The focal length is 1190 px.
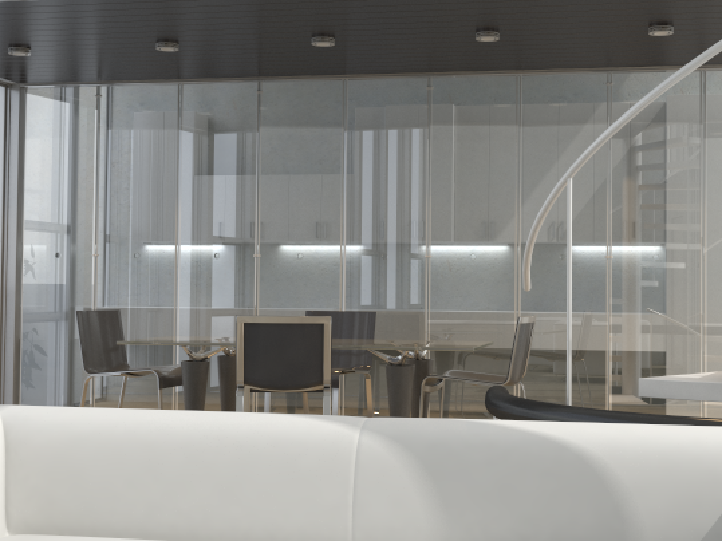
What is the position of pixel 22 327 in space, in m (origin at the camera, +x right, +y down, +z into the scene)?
(-2.71, 0.45, 9.66)

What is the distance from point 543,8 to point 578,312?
2629mm

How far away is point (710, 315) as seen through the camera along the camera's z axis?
8.38 meters

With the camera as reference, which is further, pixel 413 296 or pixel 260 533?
pixel 413 296

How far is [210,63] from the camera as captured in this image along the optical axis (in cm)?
860

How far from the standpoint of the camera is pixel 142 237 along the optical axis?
30.8ft

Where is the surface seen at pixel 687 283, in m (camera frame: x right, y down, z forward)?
(2.34, 0.09, 8.41)

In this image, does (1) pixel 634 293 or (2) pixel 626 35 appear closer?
(2) pixel 626 35

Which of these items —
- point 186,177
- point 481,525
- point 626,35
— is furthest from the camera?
point 186,177

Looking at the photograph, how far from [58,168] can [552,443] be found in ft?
23.5

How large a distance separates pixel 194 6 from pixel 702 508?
4.75 m

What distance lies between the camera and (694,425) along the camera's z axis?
3529 mm

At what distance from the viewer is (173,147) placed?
30.8 feet

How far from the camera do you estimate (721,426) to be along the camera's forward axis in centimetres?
349

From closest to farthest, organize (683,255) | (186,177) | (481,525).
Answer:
(481,525) → (683,255) → (186,177)

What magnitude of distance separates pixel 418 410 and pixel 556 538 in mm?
4666

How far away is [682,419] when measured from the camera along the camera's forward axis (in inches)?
140

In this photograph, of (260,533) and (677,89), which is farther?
(677,89)

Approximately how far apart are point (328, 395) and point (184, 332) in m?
2.74

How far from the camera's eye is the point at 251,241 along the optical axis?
9154 millimetres

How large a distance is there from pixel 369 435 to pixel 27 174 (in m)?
7.04

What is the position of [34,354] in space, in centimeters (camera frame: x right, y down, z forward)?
(-260, 66, 962)

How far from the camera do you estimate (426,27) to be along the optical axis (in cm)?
728
